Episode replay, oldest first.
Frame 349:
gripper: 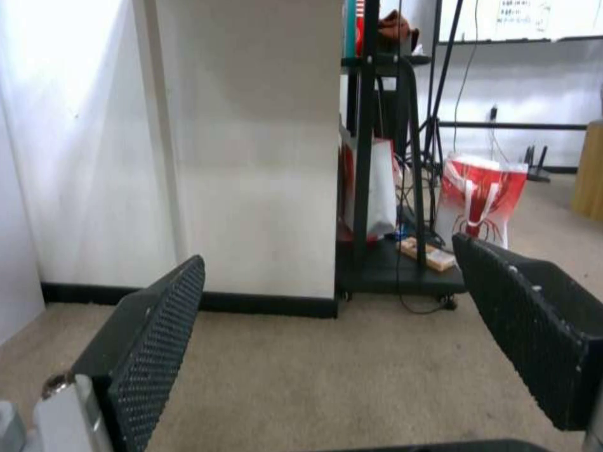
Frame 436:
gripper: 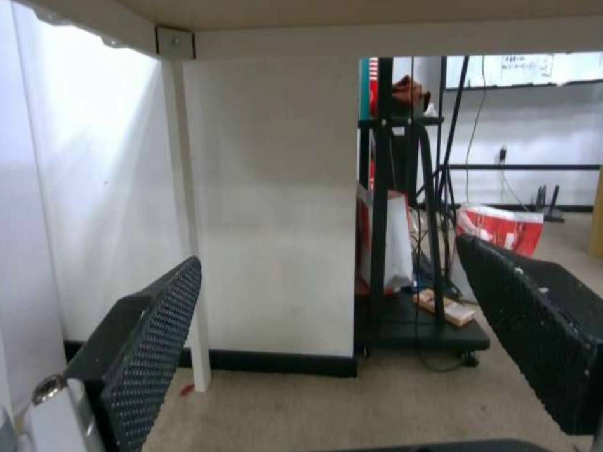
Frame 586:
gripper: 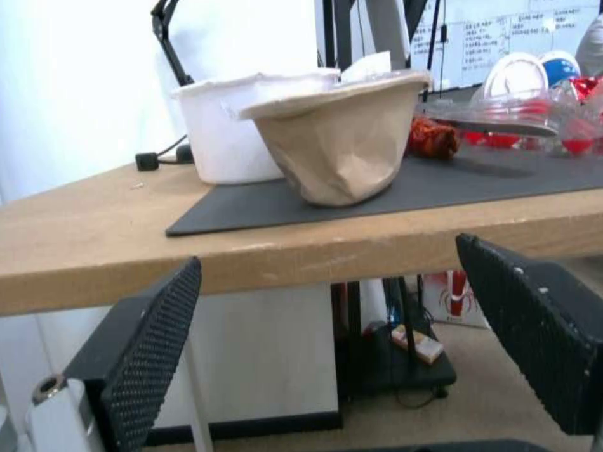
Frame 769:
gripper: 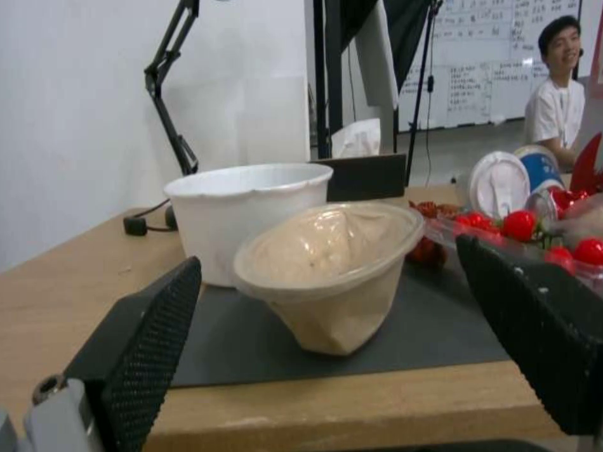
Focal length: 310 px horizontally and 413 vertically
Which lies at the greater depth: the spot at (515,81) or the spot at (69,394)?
That would be the spot at (515,81).

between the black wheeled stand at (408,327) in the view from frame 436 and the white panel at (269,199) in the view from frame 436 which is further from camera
The black wheeled stand, I'd say.

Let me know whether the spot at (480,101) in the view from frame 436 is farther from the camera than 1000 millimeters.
yes

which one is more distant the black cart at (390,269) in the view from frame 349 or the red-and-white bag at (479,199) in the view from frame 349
It's the red-and-white bag.

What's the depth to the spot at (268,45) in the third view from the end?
Close to 647 millimeters.

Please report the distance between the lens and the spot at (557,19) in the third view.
Roughly 2327 millimeters from the viewpoint.

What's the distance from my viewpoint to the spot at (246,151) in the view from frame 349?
Its depth is about 818 millimeters.

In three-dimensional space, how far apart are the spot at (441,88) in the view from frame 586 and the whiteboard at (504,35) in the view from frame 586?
About 532 millimeters apart.

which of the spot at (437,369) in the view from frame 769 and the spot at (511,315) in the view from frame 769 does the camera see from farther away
Probably the spot at (437,369) in the view from frame 769.

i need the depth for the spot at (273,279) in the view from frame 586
Close to 194 millimeters.

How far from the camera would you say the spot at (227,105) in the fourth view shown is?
Around 774 millimeters.

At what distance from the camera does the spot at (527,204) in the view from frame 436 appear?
2715 millimeters, roughly.

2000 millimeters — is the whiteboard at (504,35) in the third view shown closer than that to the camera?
no

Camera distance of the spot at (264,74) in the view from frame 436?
Approximately 777 millimeters.

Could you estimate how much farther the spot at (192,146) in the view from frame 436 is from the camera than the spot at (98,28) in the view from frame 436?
Close to 355 millimeters.

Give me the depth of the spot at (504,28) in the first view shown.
About 2264 millimeters.

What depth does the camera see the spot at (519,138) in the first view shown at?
Estimated at 2672 millimeters.

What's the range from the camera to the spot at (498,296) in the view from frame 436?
91 millimeters.

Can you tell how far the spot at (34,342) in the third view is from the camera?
Its depth is about 886 millimeters.

